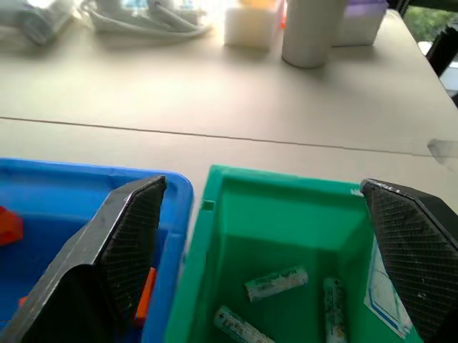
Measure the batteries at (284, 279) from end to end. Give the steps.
Actual size ≈ 5.0 cm
Edges: (247, 293), (306, 272)
Apparent size = √((306 - 247)² + (293 - 272)²) = 63 px
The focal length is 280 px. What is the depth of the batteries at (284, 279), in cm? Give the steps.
Distance from the camera = focal length × actual size / apparent size = 280 × 5.0 / 63 = 22.2 cm
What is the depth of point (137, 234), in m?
0.074
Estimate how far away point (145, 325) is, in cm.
15.1
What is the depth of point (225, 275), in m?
0.219
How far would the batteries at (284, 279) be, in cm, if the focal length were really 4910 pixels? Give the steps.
Distance from the camera = focal length × actual size / apparent size = 4910 × 5.0 / 63 = 389.7 cm
